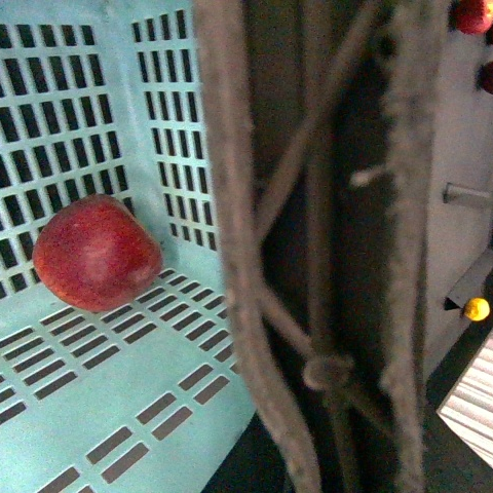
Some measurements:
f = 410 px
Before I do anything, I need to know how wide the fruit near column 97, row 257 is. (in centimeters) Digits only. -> 7.5
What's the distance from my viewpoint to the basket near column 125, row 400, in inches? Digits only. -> 9.2
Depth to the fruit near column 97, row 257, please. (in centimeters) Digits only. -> 26.7
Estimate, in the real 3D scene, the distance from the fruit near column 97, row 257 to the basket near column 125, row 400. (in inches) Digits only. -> 3.7
